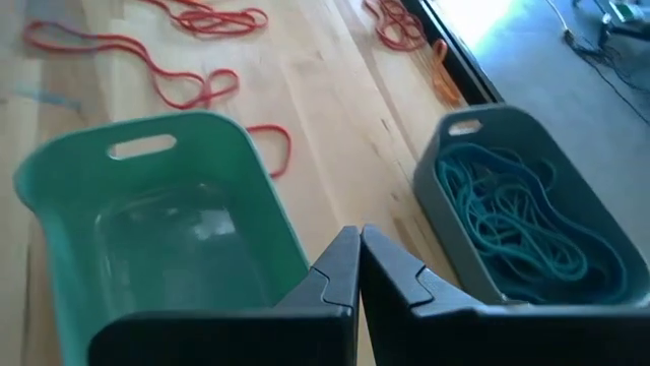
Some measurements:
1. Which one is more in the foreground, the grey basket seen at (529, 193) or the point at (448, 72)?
Between the grey basket seen at (529, 193) and the point at (448, 72), the lens is nearest to the grey basket seen at (529, 193).
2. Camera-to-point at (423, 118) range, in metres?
The point at (423, 118) has a depth from the camera of 0.31 meters.
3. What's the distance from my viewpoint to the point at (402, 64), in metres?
In this image, the depth of the point at (402, 64) is roughly 0.35 meters.
